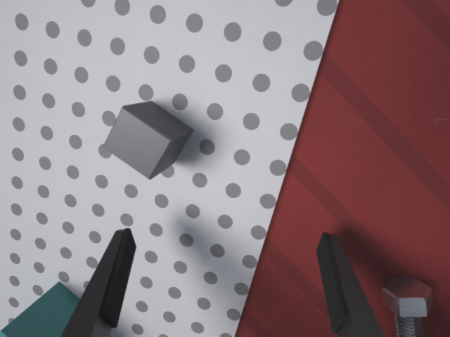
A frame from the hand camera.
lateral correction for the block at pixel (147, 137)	28 millimeters left
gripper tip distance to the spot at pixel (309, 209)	37 millimeters
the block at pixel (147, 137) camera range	117 millimeters
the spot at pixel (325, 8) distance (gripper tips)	92 millimeters
